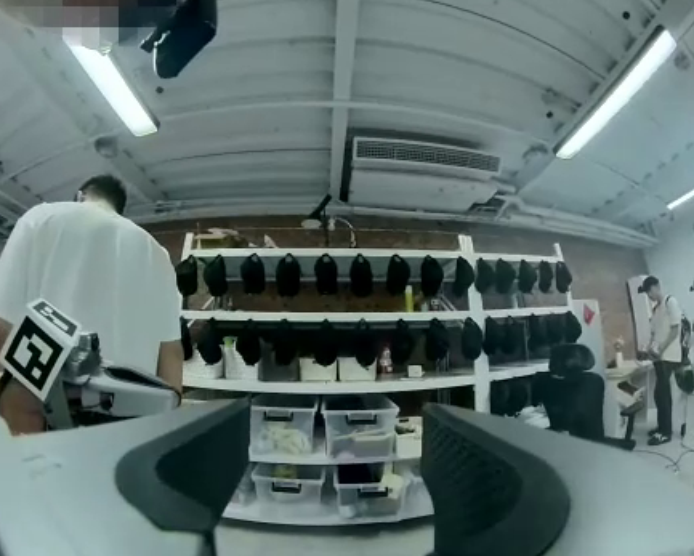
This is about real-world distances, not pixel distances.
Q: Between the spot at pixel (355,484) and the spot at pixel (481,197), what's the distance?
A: 246.5 cm.
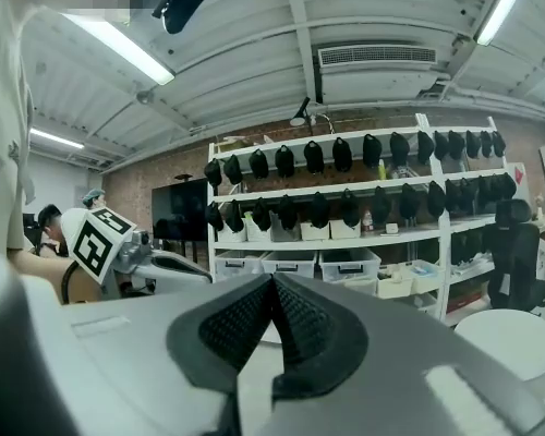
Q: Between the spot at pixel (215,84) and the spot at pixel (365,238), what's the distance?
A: 230.5 cm.
